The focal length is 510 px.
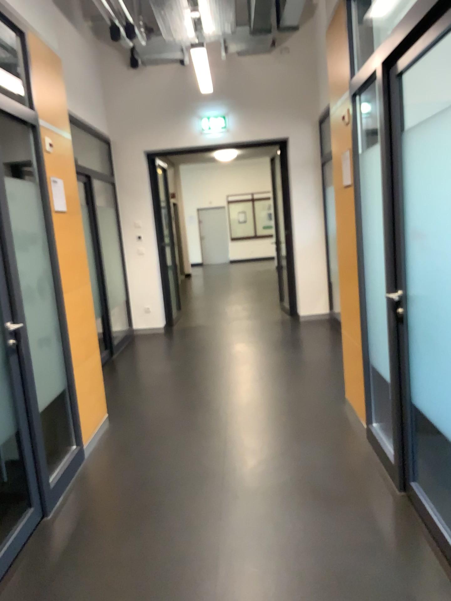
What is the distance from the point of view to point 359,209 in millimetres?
3119

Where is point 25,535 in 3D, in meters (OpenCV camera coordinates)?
(-0.95, 1.12, 2.40)

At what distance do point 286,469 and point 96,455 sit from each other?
126cm

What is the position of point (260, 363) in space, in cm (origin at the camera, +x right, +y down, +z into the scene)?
(34, 64, 499)

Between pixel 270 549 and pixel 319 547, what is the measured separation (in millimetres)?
212

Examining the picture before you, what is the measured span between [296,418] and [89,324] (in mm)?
1613

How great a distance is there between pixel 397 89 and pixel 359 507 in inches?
76.7

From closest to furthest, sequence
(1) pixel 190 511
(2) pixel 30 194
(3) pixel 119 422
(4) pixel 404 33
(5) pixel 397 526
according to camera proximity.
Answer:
(4) pixel 404 33 < (5) pixel 397 526 < (1) pixel 190 511 < (2) pixel 30 194 < (3) pixel 119 422

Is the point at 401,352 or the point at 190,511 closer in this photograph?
the point at 401,352

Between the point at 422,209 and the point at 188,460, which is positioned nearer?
the point at 422,209

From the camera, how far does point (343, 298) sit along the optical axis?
3410 millimetres

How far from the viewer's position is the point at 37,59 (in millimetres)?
3057

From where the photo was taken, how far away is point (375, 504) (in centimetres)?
245

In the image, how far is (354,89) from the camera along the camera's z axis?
2.71 metres

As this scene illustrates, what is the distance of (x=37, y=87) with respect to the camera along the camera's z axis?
3.03 m

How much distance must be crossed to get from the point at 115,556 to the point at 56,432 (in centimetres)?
112

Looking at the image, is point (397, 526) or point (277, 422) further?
point (277, 422)

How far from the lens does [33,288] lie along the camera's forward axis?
9.46 ft

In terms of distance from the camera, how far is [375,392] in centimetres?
300

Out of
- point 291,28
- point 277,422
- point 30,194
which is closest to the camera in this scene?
point 30,194

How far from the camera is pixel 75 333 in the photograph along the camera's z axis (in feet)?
10.9

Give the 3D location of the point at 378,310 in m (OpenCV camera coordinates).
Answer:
(0.82, 0.06, 2.72)

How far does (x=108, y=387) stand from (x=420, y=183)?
11.4 feet
